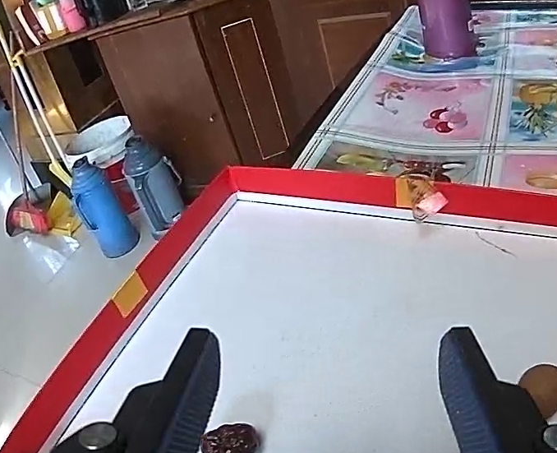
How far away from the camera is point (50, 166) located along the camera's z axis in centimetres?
207.8

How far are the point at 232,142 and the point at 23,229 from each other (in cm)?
118.5

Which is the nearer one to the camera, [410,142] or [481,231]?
[481,231]

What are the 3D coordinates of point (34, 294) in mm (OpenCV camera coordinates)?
(-921, 258, 1738)

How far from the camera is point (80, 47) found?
194.8 cm

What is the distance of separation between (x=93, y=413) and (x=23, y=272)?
74.59 inches

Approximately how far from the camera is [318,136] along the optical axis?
43.5 centimetres

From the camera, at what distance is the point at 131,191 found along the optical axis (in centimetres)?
180.7

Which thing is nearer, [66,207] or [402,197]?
[402,197]

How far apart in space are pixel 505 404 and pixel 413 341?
164 mm

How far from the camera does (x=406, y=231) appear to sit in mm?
312

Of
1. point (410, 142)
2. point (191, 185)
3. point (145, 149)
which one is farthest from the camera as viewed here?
point (191, 185)

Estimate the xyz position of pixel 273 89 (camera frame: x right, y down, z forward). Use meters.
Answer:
(-0.019, -0.445, 1.603)

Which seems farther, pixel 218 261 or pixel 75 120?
pixel 75 120

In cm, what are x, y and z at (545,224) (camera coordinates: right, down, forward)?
(16.1, -0.1, 27.5)

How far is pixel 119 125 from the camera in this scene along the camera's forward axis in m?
1.932

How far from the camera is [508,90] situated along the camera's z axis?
44.2cm

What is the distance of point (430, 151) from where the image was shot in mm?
395

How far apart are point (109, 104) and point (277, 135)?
901mm

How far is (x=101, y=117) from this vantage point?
2104 mm

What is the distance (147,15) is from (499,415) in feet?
5.190

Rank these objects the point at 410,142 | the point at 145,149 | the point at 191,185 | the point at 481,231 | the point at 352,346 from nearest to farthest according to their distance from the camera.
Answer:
the point at 352,346, the point at 481,231, the point at 410,142, the point at 145,149, the point at 191,185

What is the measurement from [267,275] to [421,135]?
7.91 inches
